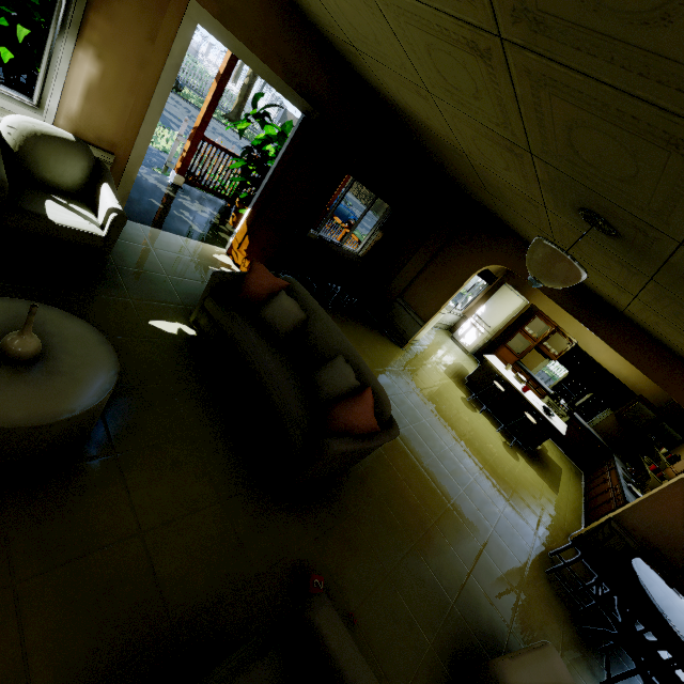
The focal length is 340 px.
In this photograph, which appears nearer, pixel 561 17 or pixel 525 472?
pixel 561 17

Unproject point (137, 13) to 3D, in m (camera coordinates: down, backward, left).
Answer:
(-2.70, -2.81, 1.68)

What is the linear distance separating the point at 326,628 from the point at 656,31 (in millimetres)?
2254

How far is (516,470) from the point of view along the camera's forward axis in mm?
5887

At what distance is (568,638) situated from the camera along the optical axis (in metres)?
3.42

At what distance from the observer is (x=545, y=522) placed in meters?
5.09

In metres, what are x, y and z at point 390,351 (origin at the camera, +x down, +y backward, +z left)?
(0.17, -6.36, -0.90)

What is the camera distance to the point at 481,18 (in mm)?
1407

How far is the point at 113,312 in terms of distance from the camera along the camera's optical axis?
2855mm

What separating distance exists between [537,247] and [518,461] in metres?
5.13

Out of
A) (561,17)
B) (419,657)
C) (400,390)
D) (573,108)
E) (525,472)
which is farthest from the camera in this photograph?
(525,472)

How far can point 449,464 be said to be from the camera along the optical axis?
14.9 feet

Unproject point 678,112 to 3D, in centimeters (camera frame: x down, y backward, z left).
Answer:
(-73, -109, -107)

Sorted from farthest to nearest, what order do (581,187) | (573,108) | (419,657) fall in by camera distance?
(419,657) > (581,187) > (573,108)

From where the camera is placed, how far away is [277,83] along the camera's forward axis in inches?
149

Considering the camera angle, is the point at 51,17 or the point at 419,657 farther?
the point at 51,17

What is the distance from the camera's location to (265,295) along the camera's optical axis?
3.21 m

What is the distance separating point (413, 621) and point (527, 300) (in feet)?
30.3

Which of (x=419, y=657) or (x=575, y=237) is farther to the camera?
(x=575, y=237)

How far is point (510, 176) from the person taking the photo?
9.93 ft

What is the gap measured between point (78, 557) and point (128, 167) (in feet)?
11.7

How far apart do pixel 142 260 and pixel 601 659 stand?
6.31m

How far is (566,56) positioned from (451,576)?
361 cm
